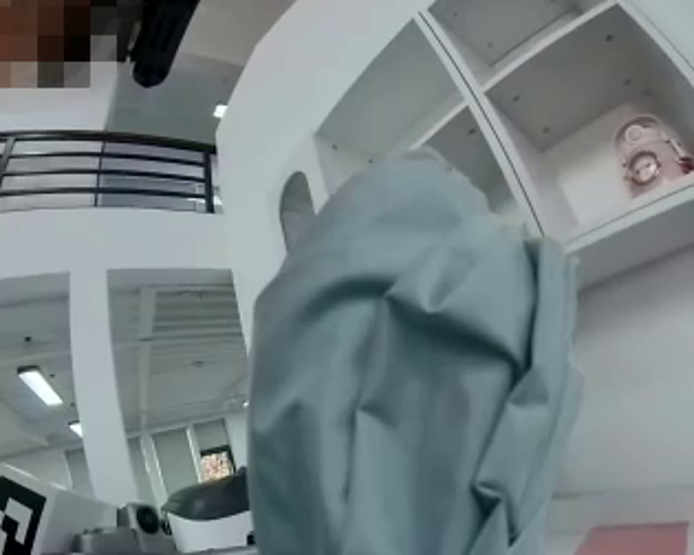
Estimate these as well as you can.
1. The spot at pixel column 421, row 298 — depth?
approx. 8.2 cm
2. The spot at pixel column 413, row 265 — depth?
approx. 9.0 cm
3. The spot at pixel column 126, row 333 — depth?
approx. 270.4 cm
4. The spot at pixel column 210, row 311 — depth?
approx. 285.1 cm
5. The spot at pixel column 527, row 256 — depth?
approx. 8.9 cm
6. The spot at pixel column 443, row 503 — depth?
approx. 6.1 cm
